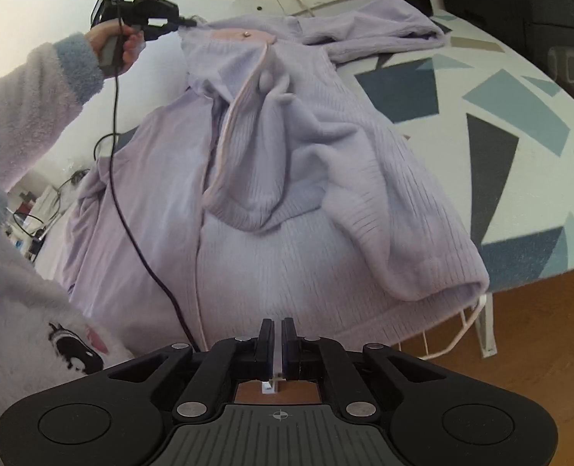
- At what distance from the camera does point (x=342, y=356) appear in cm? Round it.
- 8 centimetres.
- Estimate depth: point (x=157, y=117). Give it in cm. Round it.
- 57 centimetres.
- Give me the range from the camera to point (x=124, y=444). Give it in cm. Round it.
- 4 centimetres.
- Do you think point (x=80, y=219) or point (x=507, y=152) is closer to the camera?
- Point (x=507, y=152).
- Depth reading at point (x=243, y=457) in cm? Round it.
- 4 centimetres.
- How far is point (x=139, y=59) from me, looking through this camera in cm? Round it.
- 56 centimetres.
